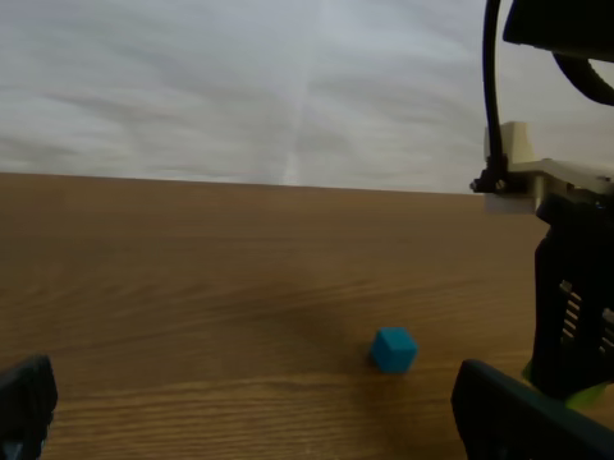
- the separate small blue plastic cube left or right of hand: right
